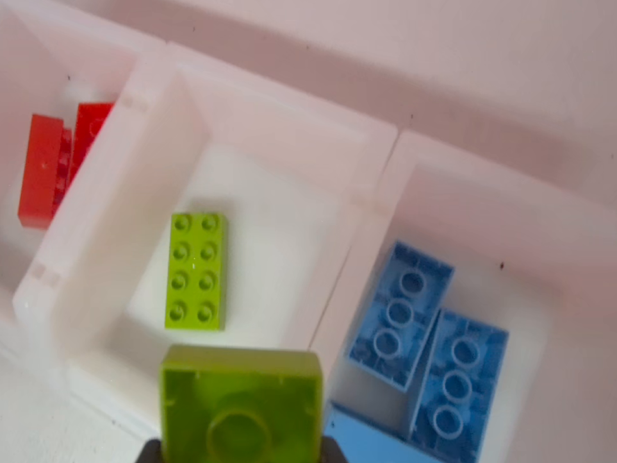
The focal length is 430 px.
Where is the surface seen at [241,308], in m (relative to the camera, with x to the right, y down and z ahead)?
(-0.042, 0.042, 0.255)

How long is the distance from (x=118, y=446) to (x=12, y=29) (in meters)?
0.244

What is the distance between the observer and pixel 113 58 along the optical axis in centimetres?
22.4

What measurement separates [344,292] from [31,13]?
0.734 feet

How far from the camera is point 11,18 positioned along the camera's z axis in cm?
22.7

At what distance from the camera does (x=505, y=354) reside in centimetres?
25.1

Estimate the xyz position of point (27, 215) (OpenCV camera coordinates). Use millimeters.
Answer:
(-170, -9, 235)

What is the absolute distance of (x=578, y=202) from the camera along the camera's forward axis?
191mm

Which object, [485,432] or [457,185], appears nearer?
[457,185]

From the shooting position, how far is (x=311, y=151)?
227mm

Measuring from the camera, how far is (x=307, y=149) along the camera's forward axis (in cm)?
22.8

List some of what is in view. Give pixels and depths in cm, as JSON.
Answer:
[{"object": "lime green lego", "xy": [241, 435], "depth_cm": 8.2}]

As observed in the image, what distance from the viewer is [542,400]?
0.237m

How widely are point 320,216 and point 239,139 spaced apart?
0.066 metres

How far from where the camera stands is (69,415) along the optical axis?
24.6 centimetres

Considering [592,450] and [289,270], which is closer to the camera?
[592,450]

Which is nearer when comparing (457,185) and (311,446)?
(311,446)

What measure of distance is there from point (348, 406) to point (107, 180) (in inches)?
6.63
